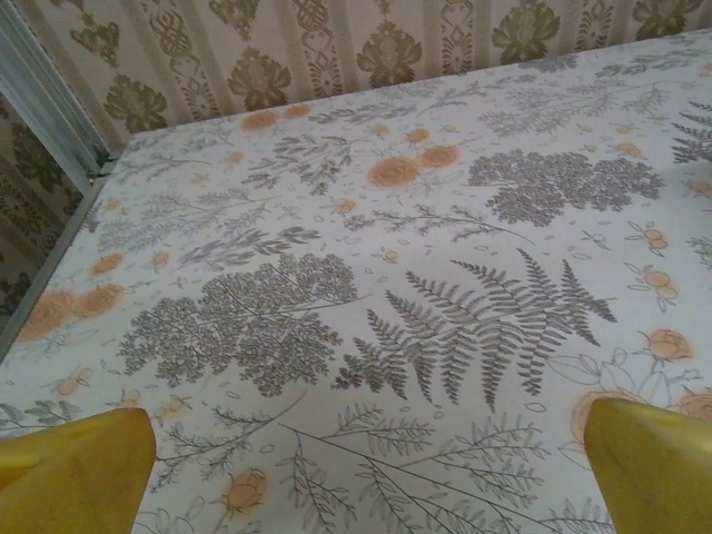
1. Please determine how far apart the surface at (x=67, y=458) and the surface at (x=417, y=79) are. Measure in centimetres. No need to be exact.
~48cm
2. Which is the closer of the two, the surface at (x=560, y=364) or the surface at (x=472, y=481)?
the surface at (x=472, y=481)
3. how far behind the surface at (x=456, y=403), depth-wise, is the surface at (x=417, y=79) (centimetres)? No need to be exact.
~26cm
